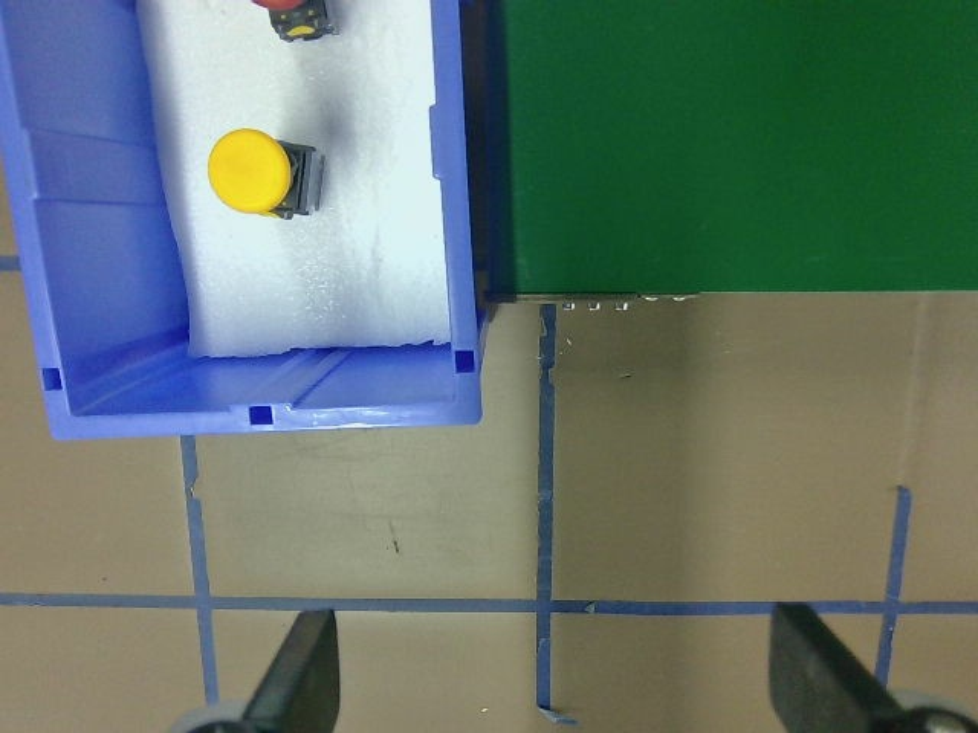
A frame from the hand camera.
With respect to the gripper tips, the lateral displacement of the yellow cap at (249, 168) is 0.12 metres to the left.
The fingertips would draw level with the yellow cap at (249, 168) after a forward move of 0.17 metres.
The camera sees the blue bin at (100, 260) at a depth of 0.34 metres.
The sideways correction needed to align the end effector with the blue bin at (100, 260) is 0.20 metres to the left.
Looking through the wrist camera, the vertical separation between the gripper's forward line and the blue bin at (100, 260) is 0.09 metres up.
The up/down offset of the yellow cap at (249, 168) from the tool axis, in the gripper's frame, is 0.13 metres up.
